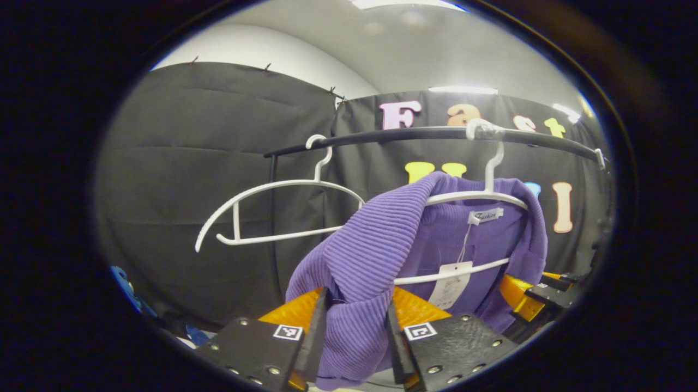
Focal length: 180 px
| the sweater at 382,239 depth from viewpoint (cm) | 11 |
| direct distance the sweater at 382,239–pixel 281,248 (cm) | 101 |
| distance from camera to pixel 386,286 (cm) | 9 |
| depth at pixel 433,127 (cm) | 19 |
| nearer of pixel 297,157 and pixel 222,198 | pixel 222,198 |
